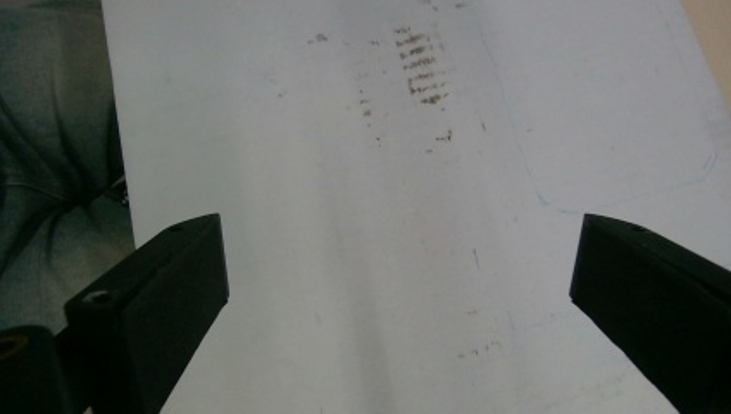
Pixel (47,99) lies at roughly 39 centimetres from the camera.
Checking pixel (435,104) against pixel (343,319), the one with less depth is pixel (343,319).
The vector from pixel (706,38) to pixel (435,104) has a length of 27 centimetres.
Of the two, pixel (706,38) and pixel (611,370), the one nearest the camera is pixel (611,370).
